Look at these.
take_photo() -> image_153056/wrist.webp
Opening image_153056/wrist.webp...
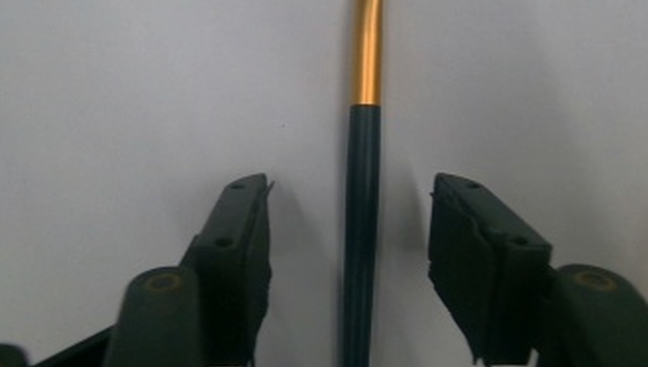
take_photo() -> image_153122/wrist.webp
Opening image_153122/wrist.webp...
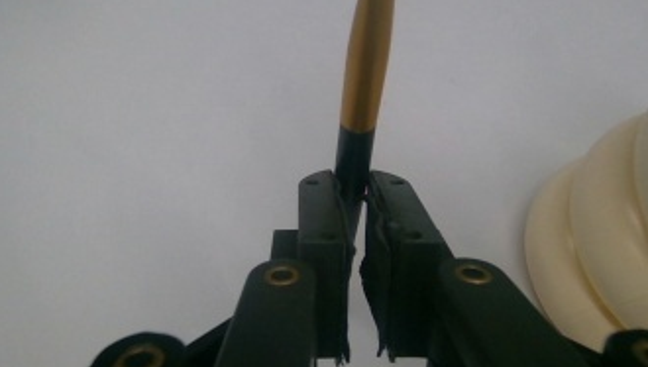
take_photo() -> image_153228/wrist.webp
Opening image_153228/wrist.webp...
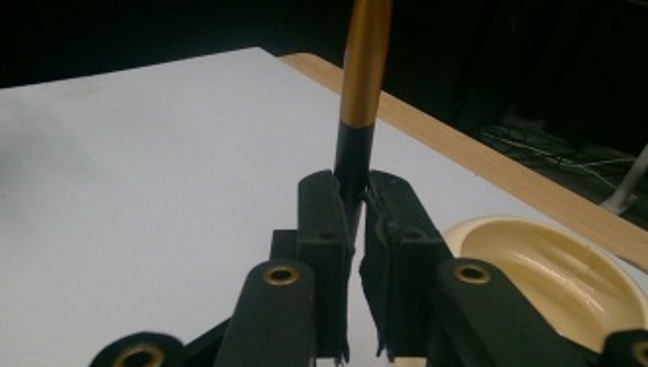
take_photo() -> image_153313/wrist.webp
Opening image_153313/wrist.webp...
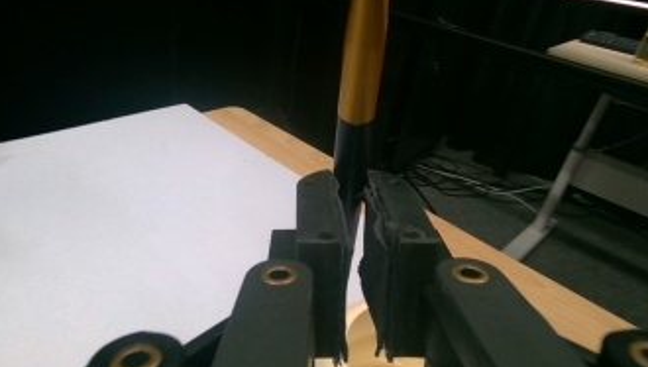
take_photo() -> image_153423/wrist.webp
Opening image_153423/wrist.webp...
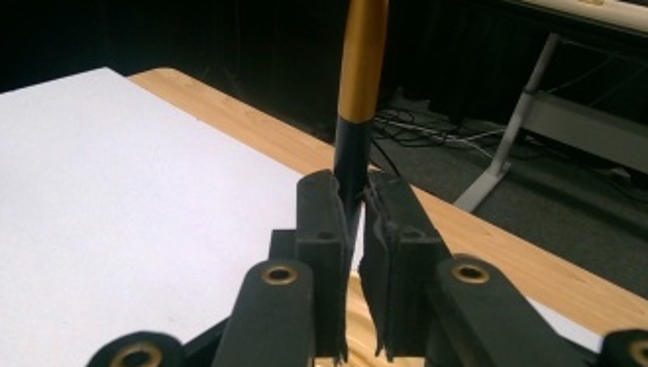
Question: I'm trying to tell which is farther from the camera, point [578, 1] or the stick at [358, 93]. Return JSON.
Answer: {"estimate": "point [578, 1]"}

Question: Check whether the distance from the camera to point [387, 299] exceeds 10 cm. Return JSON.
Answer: {"estimate": false}

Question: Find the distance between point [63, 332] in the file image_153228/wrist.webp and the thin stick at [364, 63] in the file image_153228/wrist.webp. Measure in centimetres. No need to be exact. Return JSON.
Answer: {"estimate_cm": 26}

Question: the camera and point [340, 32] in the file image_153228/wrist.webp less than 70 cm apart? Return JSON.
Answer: {"estimate": false}

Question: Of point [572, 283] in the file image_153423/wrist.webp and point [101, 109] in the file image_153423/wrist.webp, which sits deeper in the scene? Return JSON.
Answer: {"estimate": "point [101, 109] in the file image_153423/wrist.webp"}

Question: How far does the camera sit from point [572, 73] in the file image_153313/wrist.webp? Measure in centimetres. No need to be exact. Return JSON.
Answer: {"estimate_cm": 96}

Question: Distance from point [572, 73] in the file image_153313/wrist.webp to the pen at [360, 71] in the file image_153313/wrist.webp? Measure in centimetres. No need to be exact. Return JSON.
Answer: {"estimate_cm": 106}

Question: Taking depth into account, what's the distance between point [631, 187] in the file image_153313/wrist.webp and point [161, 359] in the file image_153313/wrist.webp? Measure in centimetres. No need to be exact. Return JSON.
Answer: {"estimate_cm": 181}

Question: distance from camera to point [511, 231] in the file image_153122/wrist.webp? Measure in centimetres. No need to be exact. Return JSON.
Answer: {"estimate_cm": 20}

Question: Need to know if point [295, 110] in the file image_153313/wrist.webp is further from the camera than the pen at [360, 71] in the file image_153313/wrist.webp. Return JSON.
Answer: {"estimate": true}

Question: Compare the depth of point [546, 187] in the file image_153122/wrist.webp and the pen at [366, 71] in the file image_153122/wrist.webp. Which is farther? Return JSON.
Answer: {"estimate": "point [546, 187] in the file image_153122/wrist.webp"}

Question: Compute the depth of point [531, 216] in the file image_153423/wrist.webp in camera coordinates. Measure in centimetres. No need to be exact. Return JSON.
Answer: {"estimate_cm": 160}

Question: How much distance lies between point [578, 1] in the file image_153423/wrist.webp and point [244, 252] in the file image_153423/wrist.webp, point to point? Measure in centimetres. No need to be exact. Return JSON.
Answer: {"estimate_cm": 115}

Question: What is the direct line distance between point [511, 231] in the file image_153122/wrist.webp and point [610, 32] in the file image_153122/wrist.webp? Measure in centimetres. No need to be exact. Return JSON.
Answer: {"estimate_cm": 16}

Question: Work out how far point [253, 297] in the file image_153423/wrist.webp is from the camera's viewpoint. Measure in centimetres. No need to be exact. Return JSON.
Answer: {"estimate_cm": 6}

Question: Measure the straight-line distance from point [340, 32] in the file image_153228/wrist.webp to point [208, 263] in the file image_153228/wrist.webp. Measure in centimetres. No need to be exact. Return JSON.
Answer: {"estimate_cm": 145}

